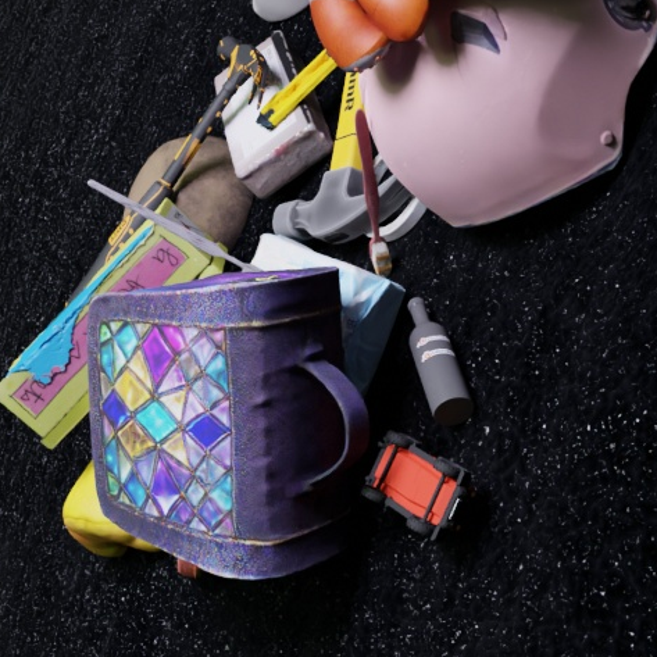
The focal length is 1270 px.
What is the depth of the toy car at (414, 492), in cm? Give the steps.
Edges: (374, 462), (456, 509)
Actual span ≈ 6.5 cm
Apparent span = √((456 - 374)² + (509 - 462)²) = 95 px
Depth = focal length · actual span / apparent span = 1270 · 6.5 / 95 = 86.9 cm
